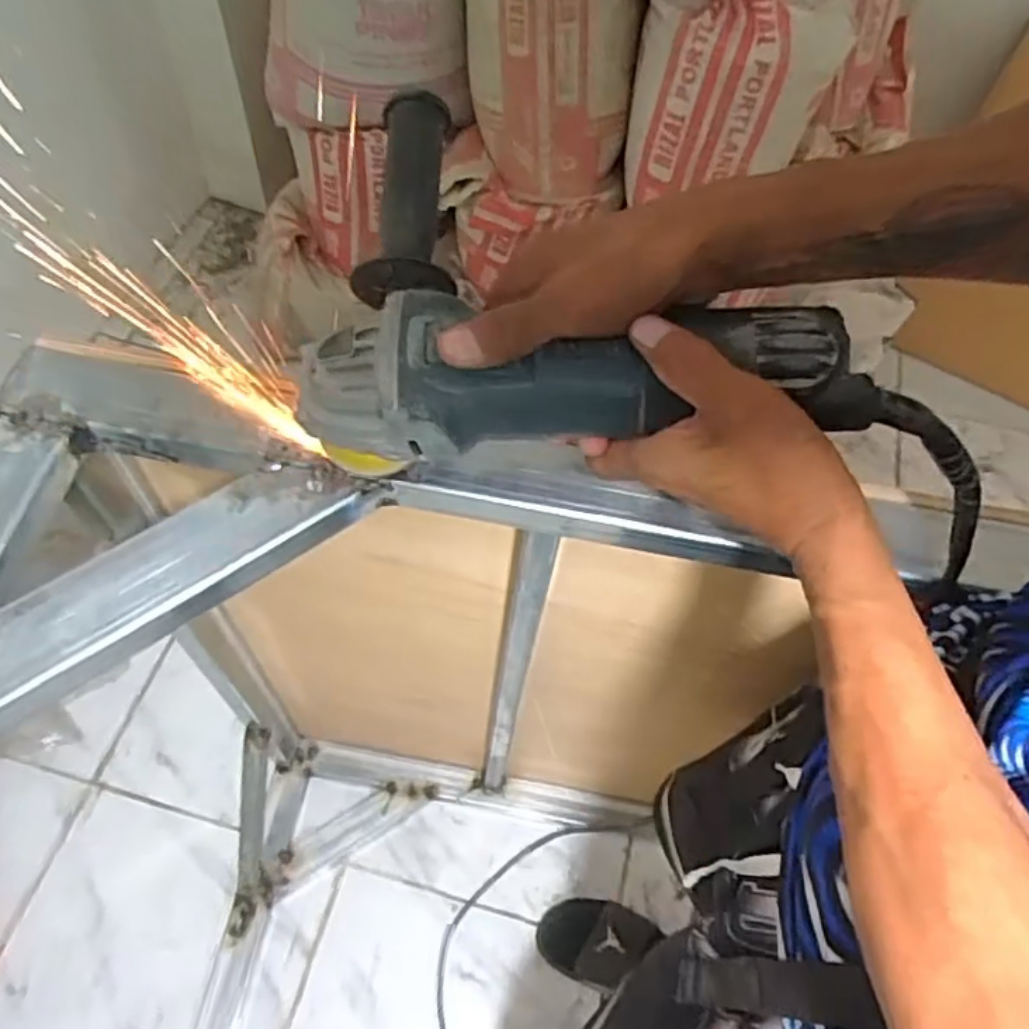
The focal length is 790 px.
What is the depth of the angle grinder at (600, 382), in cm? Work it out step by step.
Endpoints: (350, 274), (982, 485)
True size ≈ 32.9 cm
Apparent size = √((982 − 350)² + (485 − 274)²) = 666 px
Distance from the camera = focal length × true size / apparent size = 790 × 32.9 / 666 = 39.0 cm
